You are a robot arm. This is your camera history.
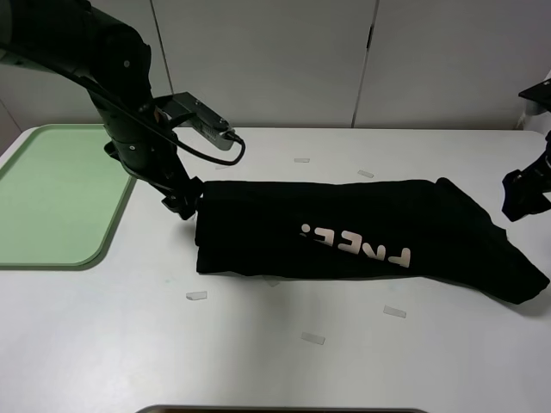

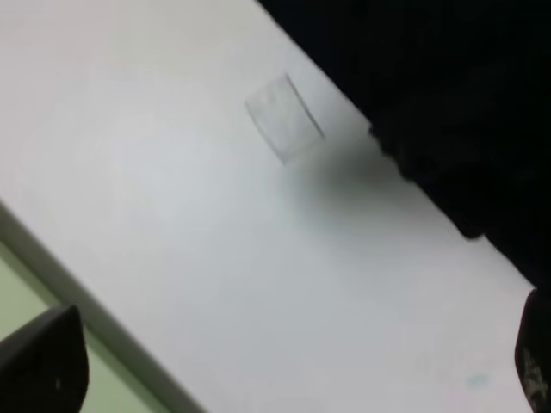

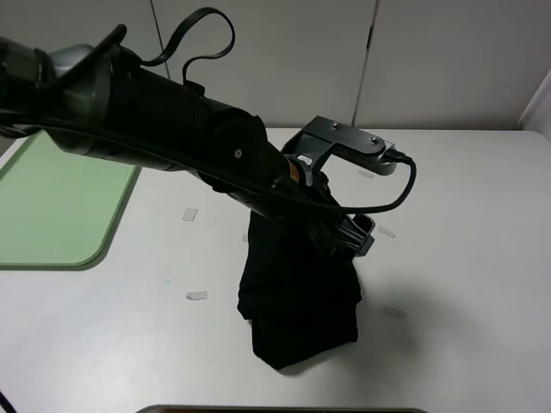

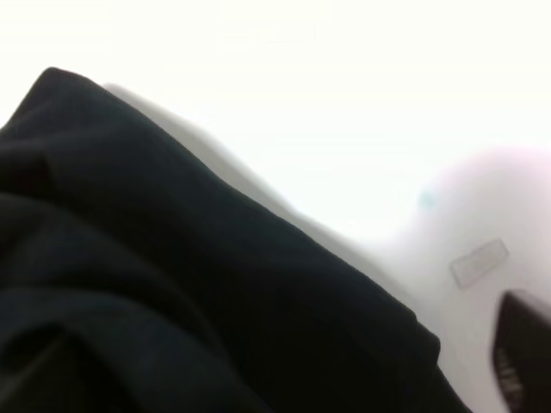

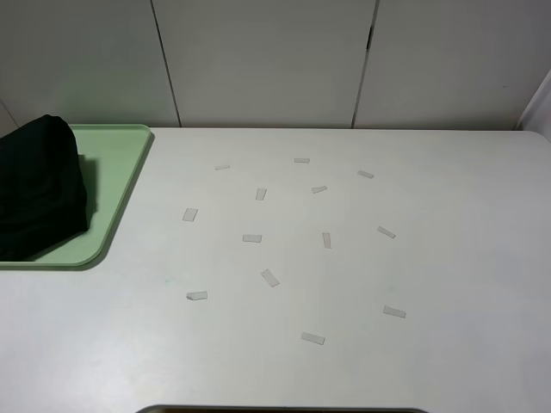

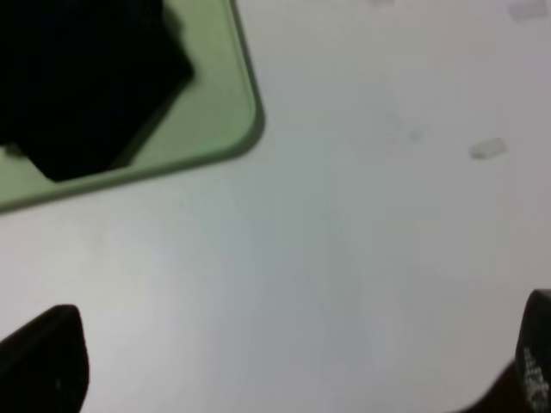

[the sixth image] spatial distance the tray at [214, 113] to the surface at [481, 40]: 217 mm
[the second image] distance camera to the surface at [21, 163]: 221 mm
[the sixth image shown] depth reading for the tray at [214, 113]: 402 mm
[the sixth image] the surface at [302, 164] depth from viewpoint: 391 mm
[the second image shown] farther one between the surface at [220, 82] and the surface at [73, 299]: The surface at [73, 299]
